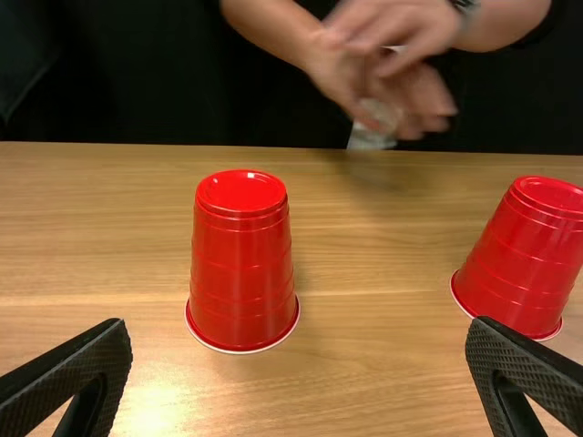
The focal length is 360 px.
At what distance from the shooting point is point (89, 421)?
0.220ft

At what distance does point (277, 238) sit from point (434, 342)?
156mm

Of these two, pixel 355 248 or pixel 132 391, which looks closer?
pixel 132 391

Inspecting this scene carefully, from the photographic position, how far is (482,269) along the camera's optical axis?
30.2 centimetres

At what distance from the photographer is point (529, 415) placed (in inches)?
2.43

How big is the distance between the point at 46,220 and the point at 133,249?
0.385ft

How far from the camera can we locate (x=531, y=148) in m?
0.717

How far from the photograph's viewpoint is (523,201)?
10.61 inches

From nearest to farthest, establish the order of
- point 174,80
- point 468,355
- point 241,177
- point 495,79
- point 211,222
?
point 468,355 → point 211,222 → point 241,177 → point 174,80 → point 495,79

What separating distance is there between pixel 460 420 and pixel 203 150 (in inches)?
19.40

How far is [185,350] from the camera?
0.859 feet

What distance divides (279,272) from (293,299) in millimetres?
45

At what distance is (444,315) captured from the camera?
0.310m

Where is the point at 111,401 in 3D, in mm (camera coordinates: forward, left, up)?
(74, 38, -39)

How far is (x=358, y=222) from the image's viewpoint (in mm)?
428

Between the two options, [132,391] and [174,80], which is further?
[174,80]

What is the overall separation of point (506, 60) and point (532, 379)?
28.45 inches

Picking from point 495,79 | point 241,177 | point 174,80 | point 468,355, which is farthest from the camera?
point 495,79

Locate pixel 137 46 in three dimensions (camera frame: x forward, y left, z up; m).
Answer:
(0.551, 0.246, 0.266)

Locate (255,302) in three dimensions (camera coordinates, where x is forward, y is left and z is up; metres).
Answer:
(0.252, 0.028, -0.061)

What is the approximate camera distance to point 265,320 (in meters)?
0.262

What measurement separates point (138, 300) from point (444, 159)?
0.540 meters

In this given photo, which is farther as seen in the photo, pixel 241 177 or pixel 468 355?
pixel 241 177
